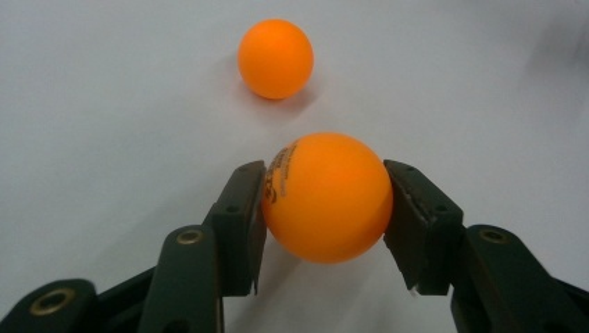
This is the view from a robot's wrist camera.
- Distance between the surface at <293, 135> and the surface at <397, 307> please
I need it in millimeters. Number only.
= 94
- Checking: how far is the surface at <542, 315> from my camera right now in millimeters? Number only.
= 45
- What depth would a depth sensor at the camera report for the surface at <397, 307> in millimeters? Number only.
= 124
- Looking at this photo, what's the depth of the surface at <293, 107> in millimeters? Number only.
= 171
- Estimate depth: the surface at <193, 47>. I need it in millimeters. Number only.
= 184
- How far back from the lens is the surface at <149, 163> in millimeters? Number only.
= 139
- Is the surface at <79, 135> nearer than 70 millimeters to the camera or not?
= no
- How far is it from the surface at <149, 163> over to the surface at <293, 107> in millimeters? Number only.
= 80
